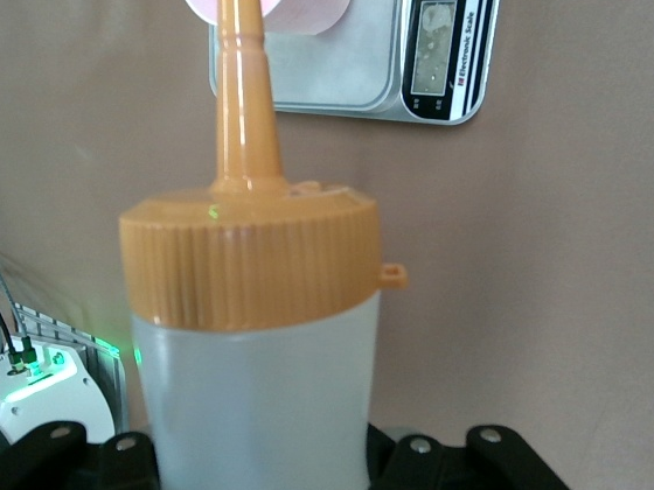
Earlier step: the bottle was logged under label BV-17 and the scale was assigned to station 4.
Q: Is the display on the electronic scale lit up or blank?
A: It looks blank.
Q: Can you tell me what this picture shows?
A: A translucent squeeze bottle with an orange nozzle cap is held in front of a black gripper, with an electronic scale on the brownish surface behind it.
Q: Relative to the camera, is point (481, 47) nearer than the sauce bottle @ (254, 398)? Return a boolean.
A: false
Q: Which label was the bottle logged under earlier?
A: The bottle was logged under label BV-17.
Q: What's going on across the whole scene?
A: A squeeze bottle with a ribbed orange top fills the middle of the view, between the black parts of a gripper. Behind it is a plain brownish surface with a silver electronic scale at the top, partly hidden by something round and pinkish. At the left edge there is a white device with cables and glowing green lights, next to a grey grid-like piece.
